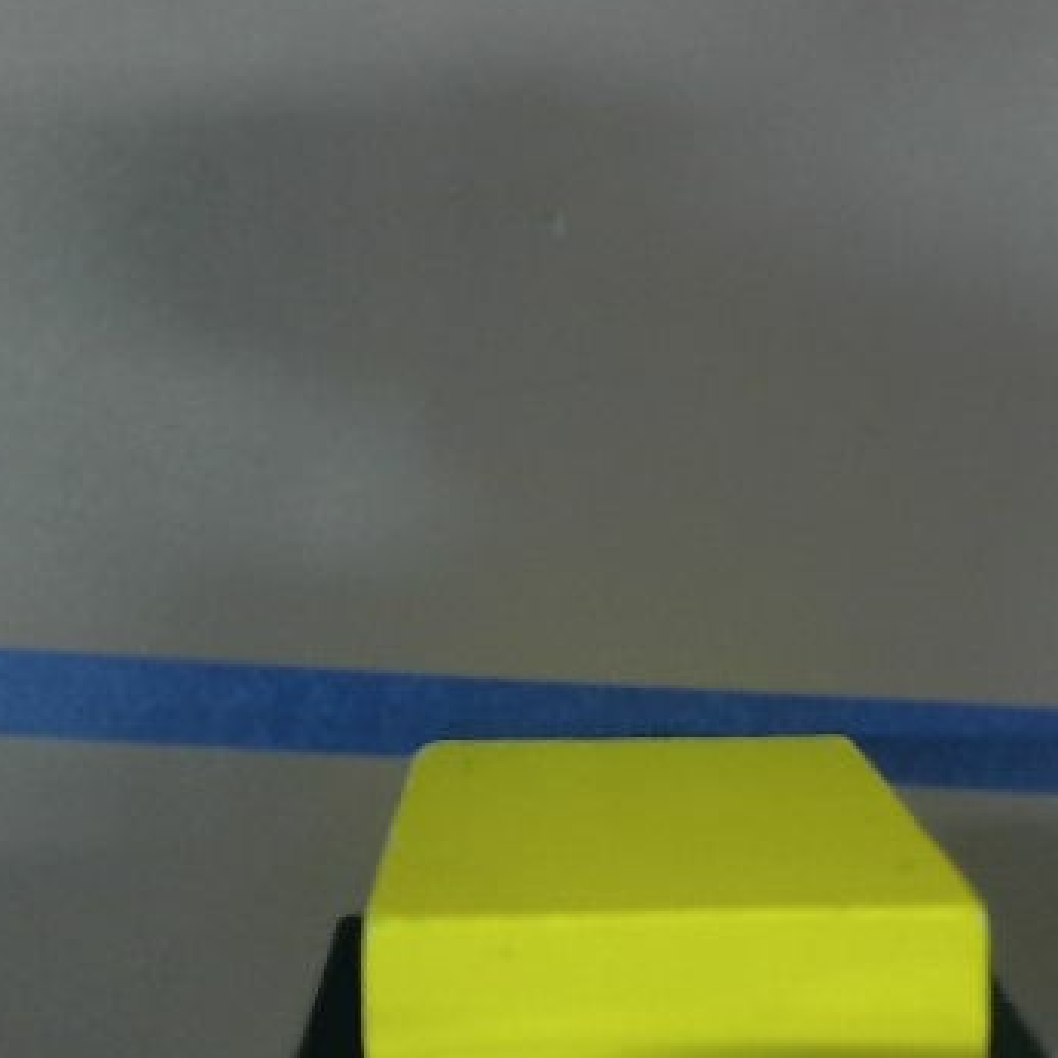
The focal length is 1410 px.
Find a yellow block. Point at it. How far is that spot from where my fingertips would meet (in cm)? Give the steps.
Where the fingertips would meet: pixel (640, 986), depth ~ 16.0 cm
Yellow block: pixel (677, 970), depth ~ 12.1 cm
Ahead = object depth - fingertip depth = 12.1 - 16.0 = -3.9 cm
Right of the fingertips ~ 0.0 cm
Down from the fingertips ~ -1.6 cm
Total distance = sqrt(ahead**2 + right**2 + down**2) = sqrt((-3.9)**2 + 0.0**2 + (-1.6)**2) = 4.2 cm
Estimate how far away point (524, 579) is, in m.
0.171
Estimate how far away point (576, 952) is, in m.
0.121
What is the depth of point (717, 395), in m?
0.170
